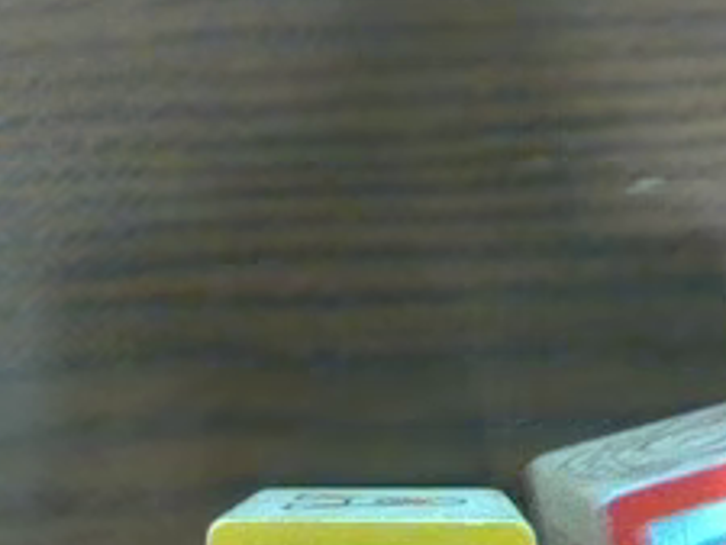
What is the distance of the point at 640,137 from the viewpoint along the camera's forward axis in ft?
0.425

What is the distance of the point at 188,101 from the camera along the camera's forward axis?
126 millimetres

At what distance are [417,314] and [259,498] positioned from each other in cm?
3.3

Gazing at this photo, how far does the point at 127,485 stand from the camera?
12.2 cm

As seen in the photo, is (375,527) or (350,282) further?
(350,282)

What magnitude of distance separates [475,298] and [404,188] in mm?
16

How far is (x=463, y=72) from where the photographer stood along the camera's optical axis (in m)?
0.128

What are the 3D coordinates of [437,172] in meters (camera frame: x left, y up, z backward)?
(-0.009, 0.012, -0.127)

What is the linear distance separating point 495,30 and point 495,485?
0.055 m

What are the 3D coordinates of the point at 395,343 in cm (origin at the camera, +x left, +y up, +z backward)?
(-0.4, -0.9, -12.5)

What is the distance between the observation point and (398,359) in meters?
0.125

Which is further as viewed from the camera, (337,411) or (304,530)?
(337,411)

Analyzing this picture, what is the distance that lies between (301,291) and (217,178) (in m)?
0.017

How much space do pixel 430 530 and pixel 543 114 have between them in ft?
0.201

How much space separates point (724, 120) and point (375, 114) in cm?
4.3

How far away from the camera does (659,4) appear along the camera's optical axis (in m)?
0.131

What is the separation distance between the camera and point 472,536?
85mm

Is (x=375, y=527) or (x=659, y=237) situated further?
(x=659, y=237)

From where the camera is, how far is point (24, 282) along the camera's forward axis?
0.403 ft

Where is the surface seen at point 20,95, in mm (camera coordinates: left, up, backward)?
(40, 21, -124)

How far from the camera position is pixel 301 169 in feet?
0.413
